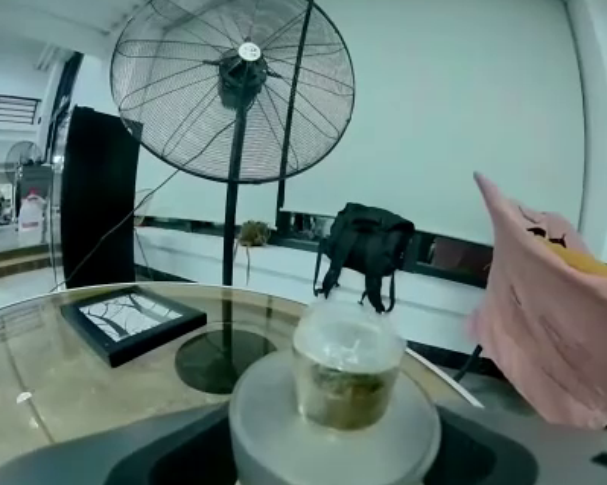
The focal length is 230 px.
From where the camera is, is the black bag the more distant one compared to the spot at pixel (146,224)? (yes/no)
no
